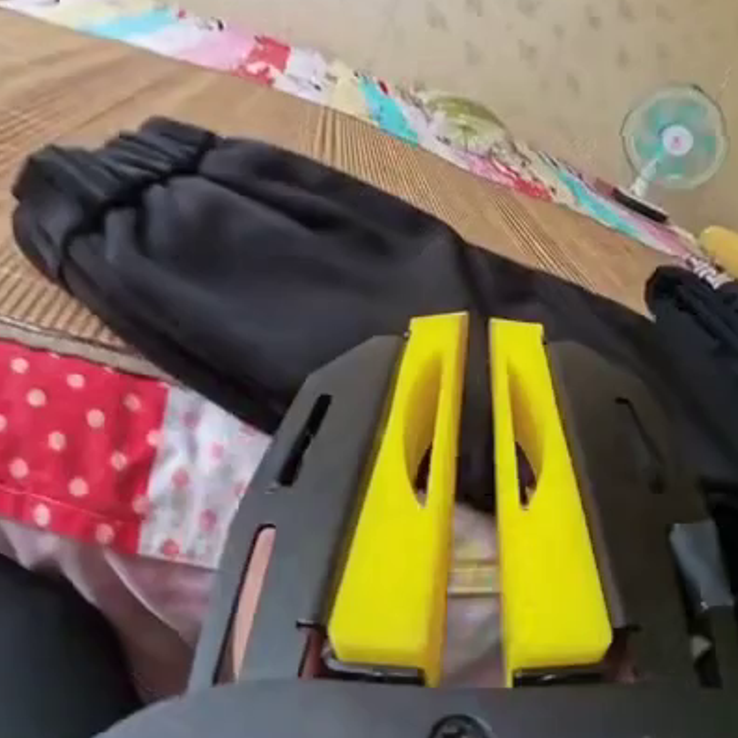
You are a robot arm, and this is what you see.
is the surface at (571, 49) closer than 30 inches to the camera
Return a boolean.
false
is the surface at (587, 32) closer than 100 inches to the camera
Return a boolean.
true
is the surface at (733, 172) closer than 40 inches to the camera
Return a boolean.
false
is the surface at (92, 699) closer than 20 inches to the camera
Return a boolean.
true
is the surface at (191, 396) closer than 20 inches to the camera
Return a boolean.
true
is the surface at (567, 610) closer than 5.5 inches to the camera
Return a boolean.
true
